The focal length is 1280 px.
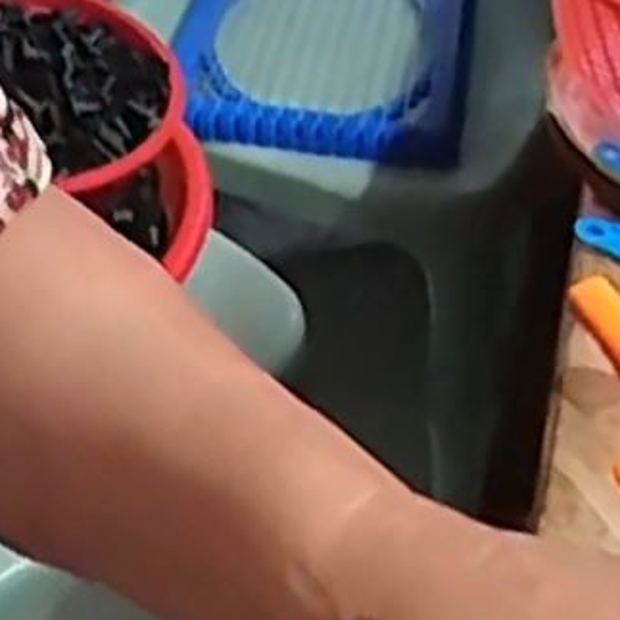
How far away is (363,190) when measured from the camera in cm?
96.9

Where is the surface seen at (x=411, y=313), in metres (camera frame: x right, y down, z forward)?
(0.080, 0.002, 1.016)

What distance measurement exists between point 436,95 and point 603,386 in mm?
626

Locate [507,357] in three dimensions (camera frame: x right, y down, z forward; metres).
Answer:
(0.147, 0.035, 0.970)

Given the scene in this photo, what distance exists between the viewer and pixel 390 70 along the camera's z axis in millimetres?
1082

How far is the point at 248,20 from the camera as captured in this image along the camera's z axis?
1142mm

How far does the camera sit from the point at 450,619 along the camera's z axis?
24.9 cm

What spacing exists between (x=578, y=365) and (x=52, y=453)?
0.616 feet

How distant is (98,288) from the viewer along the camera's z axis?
1.153 feet

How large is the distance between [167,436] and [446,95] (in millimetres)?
759

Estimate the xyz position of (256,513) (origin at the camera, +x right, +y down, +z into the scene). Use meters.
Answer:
(-0.012, 0.044, 0.287)

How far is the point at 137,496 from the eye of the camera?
0.31 metres

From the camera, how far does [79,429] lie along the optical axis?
1.061ft

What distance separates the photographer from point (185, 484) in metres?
0.30

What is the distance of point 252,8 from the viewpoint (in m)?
1.15
